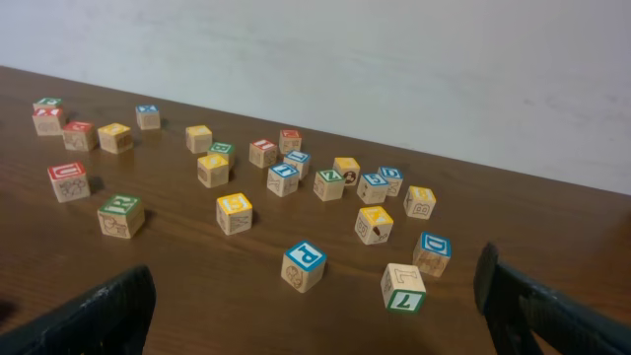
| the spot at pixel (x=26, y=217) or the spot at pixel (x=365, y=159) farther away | the spot at pixel (x=365, y=159) |
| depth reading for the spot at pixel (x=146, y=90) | 640 mm |
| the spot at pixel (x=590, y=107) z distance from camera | 549 mm |
